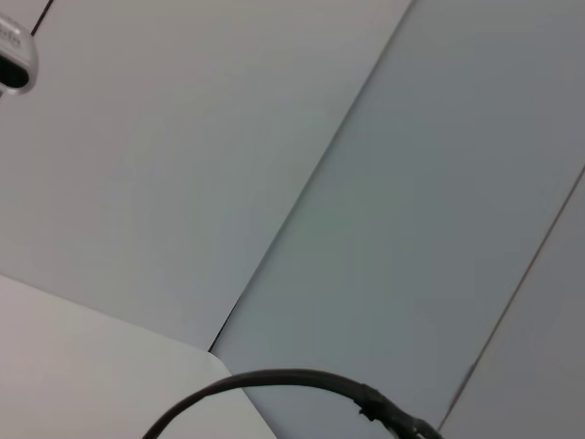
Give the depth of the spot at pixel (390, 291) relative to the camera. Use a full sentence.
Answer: The camera depth at the spot at pixel (390, 291) is 64.2 centimeters.
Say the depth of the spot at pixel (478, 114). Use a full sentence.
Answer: The distance from the camera to the spot at pixel (478, 114) is 64.5 centimeters.
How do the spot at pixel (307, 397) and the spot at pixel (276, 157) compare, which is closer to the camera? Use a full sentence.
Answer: Looking at the spot at pixel (307, 397) and the spot at pixel (276, 157), what sits nearer the lens is the spot at pixel (307, 397).
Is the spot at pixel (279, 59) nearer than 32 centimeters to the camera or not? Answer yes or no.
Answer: no
